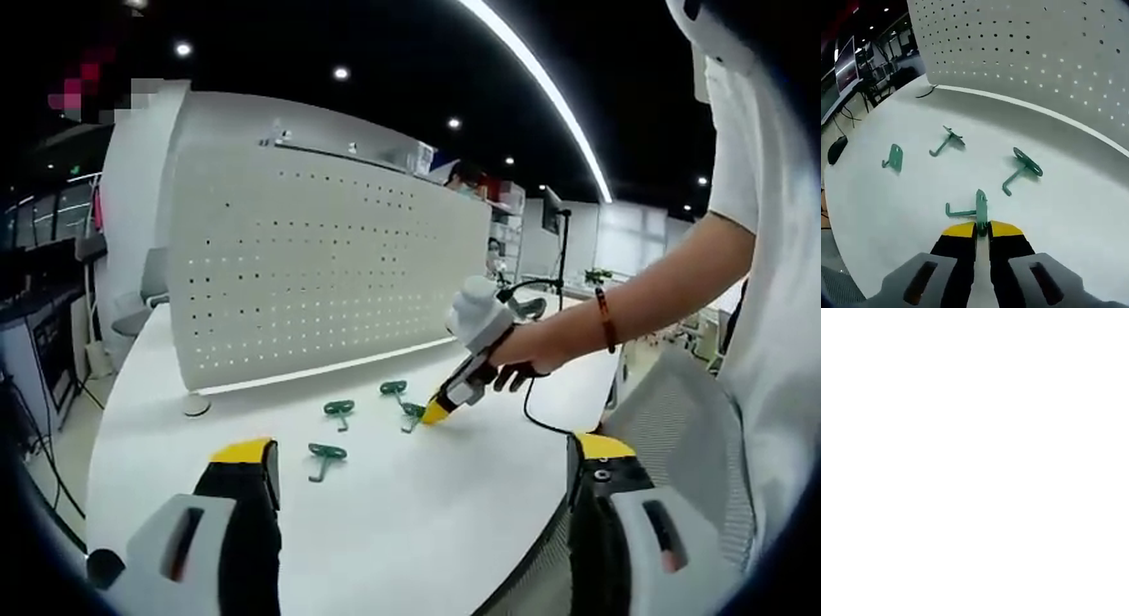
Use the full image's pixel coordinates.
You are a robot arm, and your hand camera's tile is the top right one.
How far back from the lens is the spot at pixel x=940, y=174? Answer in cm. Approximately 16.0 cm.
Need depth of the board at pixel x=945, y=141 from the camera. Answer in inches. Approximately 7.4 in.
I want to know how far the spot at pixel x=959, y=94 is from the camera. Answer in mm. Approximately 281 mm.
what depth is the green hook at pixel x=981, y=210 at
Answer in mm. Approximately 117 mm.
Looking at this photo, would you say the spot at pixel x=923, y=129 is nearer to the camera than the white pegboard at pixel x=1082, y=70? No.
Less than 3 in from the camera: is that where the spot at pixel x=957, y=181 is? No.
